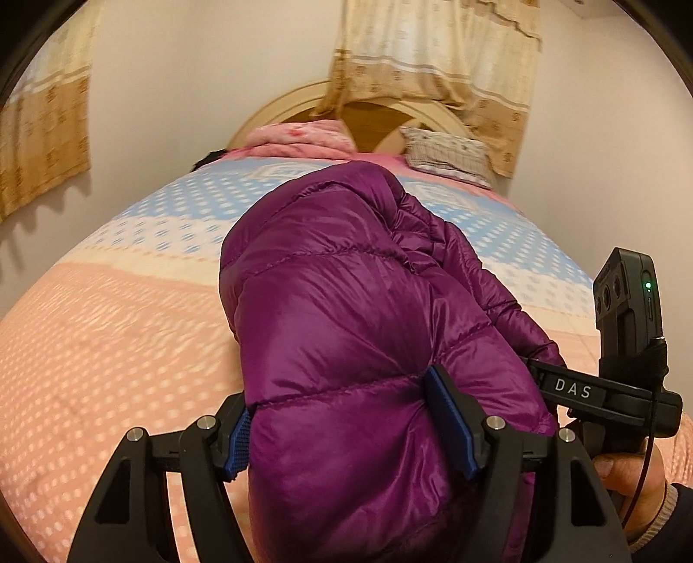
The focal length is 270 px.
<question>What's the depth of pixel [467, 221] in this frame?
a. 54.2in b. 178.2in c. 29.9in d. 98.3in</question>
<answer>c</answer>
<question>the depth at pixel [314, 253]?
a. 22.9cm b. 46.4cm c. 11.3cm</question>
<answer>c</answer>
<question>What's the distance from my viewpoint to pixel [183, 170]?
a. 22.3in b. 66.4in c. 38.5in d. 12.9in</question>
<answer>b</answer>
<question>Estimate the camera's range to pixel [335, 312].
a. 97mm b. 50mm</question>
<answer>a</answer>
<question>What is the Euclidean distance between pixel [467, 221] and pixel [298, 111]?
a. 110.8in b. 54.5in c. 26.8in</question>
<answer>b</answer>
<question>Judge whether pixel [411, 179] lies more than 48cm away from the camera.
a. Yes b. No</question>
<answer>a</answer>
